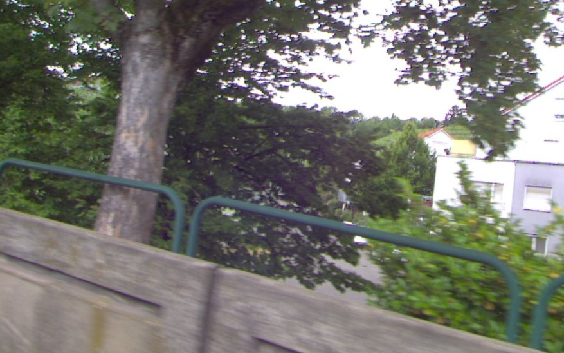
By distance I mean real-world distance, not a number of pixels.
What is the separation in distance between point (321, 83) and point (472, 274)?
5692 mm

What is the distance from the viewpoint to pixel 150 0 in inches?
259

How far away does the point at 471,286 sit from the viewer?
15.6ft

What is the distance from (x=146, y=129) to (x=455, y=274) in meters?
3.42

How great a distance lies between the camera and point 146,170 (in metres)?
6.59

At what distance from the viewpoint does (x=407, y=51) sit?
8.25 metres

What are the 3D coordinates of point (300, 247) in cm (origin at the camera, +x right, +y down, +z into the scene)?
(31, 110, 1026)

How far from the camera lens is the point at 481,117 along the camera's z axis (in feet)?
19.0

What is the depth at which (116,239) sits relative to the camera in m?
6.51

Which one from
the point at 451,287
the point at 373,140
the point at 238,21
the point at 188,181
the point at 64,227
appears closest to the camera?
the point at 451,287

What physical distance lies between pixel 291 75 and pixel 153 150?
3927 mm

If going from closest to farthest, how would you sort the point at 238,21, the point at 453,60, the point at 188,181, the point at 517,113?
the point at 517,113 < the point at 238,21 < the point at 453,60 < the point at 188,181

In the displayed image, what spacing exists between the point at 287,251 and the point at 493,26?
5.12 m

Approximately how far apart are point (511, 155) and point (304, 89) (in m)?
4.58

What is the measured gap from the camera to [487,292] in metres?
4.78

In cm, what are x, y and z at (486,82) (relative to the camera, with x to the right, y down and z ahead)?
(188, -83, 571)

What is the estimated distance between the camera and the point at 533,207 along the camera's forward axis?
37442 mm

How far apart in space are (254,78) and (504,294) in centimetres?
628

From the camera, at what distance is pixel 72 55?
469 inches

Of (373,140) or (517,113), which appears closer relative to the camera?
(517,113)

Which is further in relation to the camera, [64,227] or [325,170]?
[64,227]

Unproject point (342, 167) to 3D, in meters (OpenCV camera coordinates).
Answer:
(1.03, -0.15, 10.63)

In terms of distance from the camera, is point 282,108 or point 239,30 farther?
point 282,108
